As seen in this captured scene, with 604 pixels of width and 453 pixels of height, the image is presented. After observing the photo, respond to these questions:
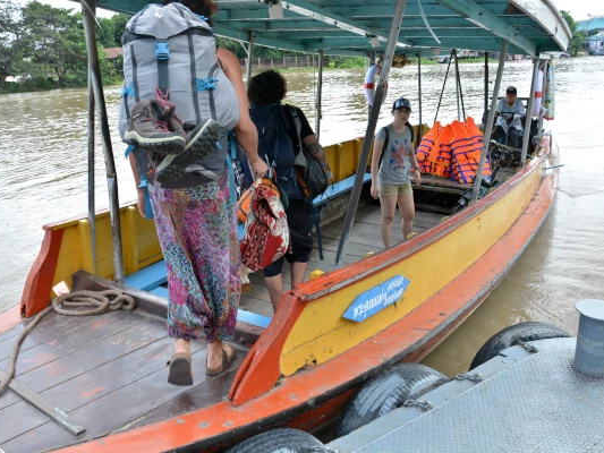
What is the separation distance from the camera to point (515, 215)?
5775 millimetres

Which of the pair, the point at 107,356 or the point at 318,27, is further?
the point at 318,27

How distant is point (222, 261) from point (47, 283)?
146 cm

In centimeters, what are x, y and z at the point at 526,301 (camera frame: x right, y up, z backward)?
(220, -74, -530)

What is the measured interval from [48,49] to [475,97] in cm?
3099

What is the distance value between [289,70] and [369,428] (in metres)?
37.2

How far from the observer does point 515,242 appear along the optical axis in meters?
5.22

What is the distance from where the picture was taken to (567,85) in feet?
93.5

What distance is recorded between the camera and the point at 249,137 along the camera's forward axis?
2324mm

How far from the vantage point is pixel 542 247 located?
266 inches

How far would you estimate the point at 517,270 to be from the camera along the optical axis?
6.00 metres

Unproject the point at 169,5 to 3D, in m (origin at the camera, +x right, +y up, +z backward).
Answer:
(-0.50, 0.84, -2.03)

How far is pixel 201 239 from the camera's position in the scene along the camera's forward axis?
2.31 m

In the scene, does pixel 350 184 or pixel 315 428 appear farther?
pixel 350 184

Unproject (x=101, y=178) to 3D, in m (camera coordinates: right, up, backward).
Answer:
(-4.13, 0.99, -10.93)

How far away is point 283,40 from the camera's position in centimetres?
532

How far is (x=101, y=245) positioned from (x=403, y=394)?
2.11m

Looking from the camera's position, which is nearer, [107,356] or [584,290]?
[107,356]

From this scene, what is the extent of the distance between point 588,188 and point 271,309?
800 cm

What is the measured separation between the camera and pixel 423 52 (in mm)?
6692

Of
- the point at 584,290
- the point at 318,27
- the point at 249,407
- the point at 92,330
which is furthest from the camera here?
the point at 584,290

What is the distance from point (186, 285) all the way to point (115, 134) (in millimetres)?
13556

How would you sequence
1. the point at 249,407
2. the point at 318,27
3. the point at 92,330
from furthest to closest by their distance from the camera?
the point at 318,27
the point at 92,330
the point at 249,407
